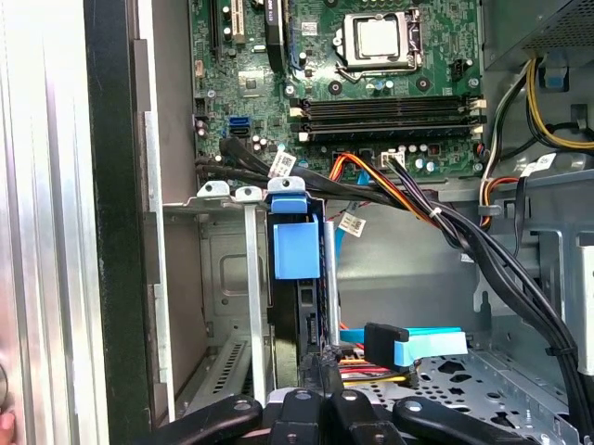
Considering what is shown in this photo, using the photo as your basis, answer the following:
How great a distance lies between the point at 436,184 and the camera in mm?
323

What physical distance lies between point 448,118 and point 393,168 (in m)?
0.079

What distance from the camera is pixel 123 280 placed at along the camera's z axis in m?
0.156

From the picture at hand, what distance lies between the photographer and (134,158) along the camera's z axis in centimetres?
15.5

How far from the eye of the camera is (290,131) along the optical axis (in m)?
0.301

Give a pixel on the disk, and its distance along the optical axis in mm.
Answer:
(297, 251), 173 mm

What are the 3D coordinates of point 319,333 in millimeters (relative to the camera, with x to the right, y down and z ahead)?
(11, 53, 182)

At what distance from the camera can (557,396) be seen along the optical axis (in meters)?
0.230

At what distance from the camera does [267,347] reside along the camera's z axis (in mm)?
180

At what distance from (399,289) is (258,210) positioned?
0.200 meters

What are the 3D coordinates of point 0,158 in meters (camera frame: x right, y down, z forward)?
(-0.268, -0.062, 0.327)

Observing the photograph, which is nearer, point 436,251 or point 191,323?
point 191,323

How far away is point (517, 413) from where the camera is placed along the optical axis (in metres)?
0.216

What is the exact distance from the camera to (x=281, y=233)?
17.3cm

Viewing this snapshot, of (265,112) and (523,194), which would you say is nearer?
(523,194)

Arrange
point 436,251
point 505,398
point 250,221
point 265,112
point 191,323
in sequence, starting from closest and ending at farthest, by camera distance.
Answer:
1. point 250,221
2. point 505,398
3. point 191,323
4. point 265,112
5. point 436,251

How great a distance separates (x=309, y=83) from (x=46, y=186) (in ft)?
0.829

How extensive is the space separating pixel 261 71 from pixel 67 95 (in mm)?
178
